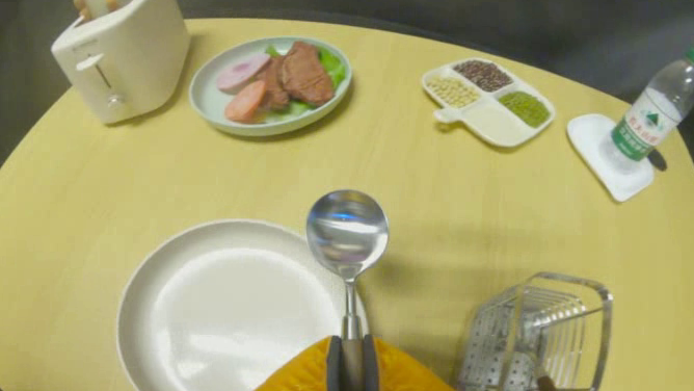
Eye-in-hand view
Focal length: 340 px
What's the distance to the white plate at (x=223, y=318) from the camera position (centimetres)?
25 cm
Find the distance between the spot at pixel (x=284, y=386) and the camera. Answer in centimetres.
9 cm
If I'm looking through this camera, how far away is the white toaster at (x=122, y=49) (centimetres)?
29 cm
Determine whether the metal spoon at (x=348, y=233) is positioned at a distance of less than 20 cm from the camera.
yes
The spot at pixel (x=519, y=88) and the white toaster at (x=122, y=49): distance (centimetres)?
51 cm
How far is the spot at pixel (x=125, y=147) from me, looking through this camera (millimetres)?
373 mm
